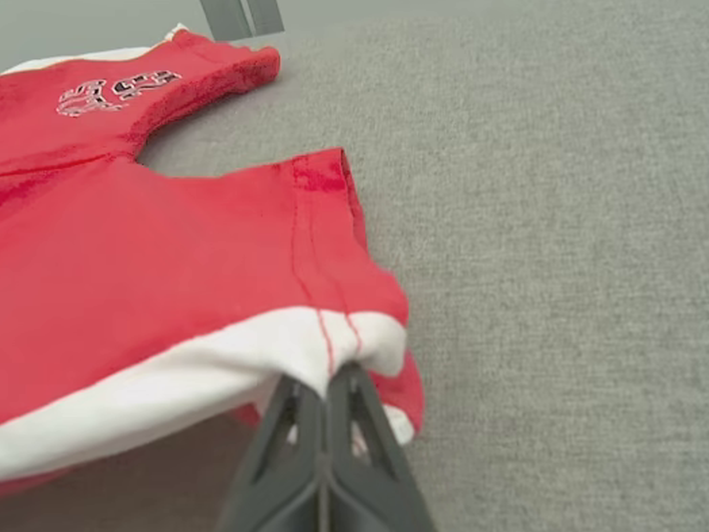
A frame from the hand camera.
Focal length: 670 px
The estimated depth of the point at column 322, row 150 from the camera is twenty-seven centimetres.
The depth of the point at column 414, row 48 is thirty-three centimetres.
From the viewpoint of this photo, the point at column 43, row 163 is twenty-six centimetres away.
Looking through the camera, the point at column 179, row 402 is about eleven centimetres away.
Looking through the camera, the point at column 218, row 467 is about seventeen centimetres away.
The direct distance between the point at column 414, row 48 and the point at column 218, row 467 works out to twenty-three centimetres.
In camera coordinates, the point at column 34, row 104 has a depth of thirty-three centimetres.
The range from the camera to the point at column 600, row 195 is twenty-two centimetres.
